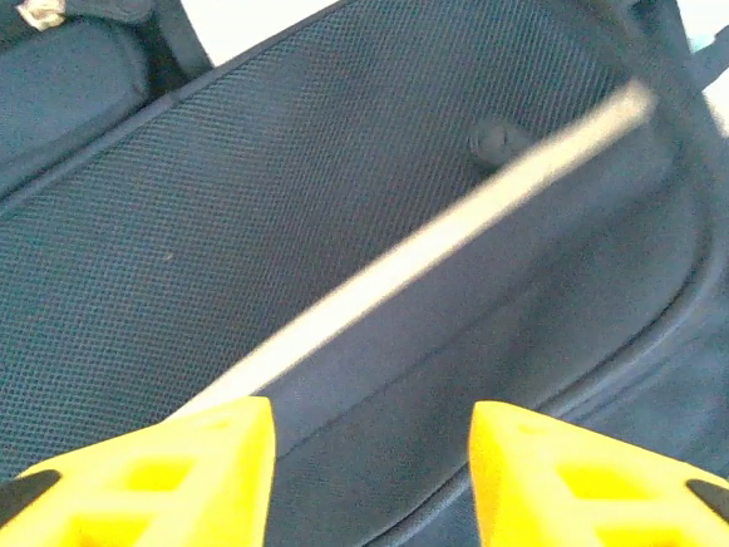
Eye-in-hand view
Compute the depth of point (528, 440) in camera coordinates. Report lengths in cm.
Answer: 7.4 centimetres
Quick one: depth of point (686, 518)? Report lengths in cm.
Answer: 5.7 centimetres
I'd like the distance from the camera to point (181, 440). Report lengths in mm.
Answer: 74 millimetres
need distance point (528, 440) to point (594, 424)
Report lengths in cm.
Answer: 16.4 centimetres
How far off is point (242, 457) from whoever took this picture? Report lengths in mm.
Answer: 79 millimetres
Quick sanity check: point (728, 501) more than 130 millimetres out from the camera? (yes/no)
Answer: no
